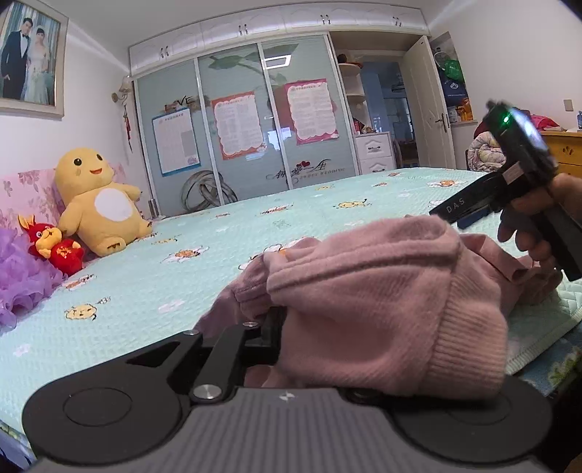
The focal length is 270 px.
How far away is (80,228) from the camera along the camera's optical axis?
0.967 m

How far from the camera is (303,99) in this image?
7.594 ft

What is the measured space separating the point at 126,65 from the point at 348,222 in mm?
2868

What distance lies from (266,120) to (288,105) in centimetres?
25.6

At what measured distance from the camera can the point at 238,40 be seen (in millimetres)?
2068

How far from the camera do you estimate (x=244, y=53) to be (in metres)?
2.142

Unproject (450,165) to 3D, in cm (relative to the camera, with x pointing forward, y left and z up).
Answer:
(244.3, -175.7, 88.6)

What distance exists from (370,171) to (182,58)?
2240 mm

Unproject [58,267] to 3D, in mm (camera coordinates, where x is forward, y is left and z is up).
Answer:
(745, 859, -77)

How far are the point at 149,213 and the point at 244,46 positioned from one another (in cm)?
186.1

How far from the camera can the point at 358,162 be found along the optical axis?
8.210 feet

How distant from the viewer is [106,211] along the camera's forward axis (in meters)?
1.052

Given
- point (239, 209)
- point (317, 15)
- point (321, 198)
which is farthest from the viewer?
point (317, 15)

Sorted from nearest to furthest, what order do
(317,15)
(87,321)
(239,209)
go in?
(87,321)
(239,209)
(317,15)

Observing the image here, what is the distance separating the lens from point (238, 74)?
221.0cm

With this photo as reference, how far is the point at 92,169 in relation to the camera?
1.024 metres

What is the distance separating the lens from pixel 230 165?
246.6 cm

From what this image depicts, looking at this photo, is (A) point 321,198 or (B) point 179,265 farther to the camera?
(A) point 321,198

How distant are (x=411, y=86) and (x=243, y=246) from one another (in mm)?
3360

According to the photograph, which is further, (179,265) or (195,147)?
(195,147)

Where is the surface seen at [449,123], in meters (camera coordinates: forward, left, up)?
(2.412, -1.829, 1.394)

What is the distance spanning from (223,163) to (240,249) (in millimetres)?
2005
